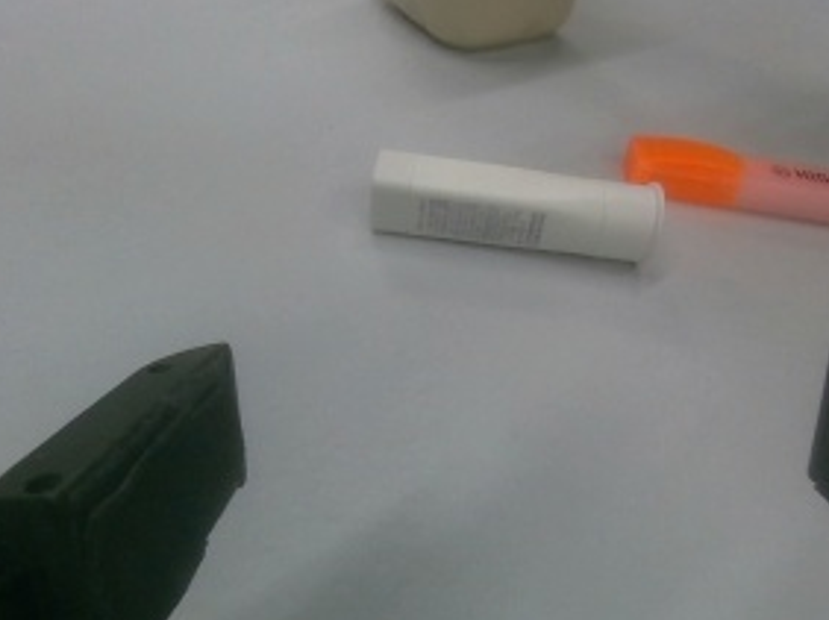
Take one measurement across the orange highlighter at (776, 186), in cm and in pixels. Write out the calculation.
Real size ≈ 2.0 cm
Endpoints: (771, 213), (781, 161)
Size in pixels = √((781 - 771)² + (213 - 161)²) = 53 px
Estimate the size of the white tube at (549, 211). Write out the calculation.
Real size ≈ 8.8 cm
Endpoints: (375, 190), (660, 225)
Size in pixels = √((660 - 375)² + (225 - 190)²) = 287 px
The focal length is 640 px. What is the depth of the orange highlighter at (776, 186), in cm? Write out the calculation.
Distance from the camera = focal length · real size / size in pixels = 640 · 2.0 / 53 = 24.2 cm
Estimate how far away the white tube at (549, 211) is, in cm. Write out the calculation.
Distance from the camera = focal length · real size / size in pixels = 640 · 8.8 / 287 = 19.6 cm
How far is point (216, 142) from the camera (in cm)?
22.0
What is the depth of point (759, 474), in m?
0.164
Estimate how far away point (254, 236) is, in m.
0.192
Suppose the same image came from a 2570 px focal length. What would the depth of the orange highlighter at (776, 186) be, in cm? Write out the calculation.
Distance from the camera = focal length · real size / size in pixels = 2570 · 2.0 / 53 = 97.0 cm
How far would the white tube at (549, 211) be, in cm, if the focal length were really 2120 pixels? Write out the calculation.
Distance from the camera = focal length · real size / size in pixels = 2120 · 8.8 / 287 = 65.0 cm
